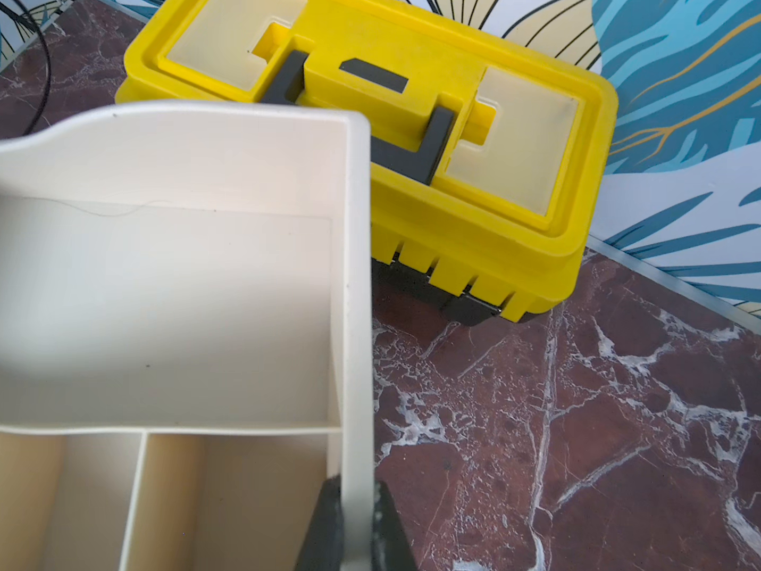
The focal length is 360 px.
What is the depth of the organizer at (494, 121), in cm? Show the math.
True span ≈ 33.3 cm
Edge pixels: (132, 42), (591, 216)
Apparent span = √((591 - 132)² + (216 - 42)²) = 491 px
Distance from the camera = focal length · true span / apparent span = 360 · 33.3 / 491 = 24.4 cm
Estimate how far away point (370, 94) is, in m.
0.250
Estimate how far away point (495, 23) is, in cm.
31.2
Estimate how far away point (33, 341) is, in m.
0.143
